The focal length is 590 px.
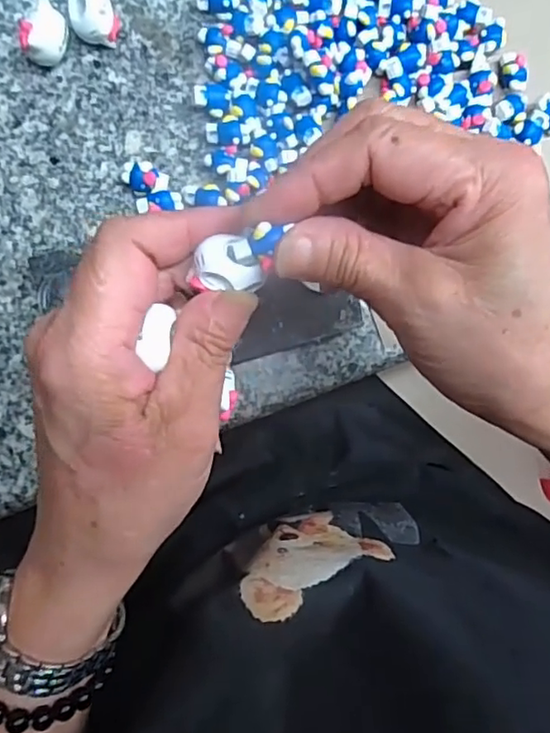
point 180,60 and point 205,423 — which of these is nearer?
point 205,423

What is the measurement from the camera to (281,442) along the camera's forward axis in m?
0.447

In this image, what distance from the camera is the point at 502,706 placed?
17.9 cm

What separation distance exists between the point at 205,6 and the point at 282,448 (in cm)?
28.7

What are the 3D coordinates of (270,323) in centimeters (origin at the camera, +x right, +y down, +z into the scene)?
(-0.1, -2.1, 29.2)

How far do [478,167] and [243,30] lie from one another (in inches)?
7.81

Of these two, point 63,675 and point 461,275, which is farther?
point 63,675

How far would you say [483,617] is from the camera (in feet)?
0.702

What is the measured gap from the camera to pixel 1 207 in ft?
0.989

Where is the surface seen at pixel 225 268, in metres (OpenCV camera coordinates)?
(-0.016, -0.033, 0.198)

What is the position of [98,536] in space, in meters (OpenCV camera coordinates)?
(-0.056, 0.054, 0.192)

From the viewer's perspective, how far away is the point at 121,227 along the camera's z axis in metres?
0.188

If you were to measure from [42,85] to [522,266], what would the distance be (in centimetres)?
25.9

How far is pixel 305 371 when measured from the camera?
1.029 ft

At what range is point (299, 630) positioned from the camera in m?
0.224

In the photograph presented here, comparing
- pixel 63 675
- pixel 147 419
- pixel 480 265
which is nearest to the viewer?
pixel 480 265

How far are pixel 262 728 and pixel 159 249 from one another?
6.46 inches

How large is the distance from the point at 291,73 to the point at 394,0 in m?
0.073

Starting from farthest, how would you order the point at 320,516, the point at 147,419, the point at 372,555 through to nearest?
the point at 320,516 → the point at 372,555 → the point at 147,419

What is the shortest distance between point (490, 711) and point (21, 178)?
0.998 feet

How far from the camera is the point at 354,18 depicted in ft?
1.015

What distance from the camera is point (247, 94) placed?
12.01 inches

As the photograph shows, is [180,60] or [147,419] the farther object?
[180,60]
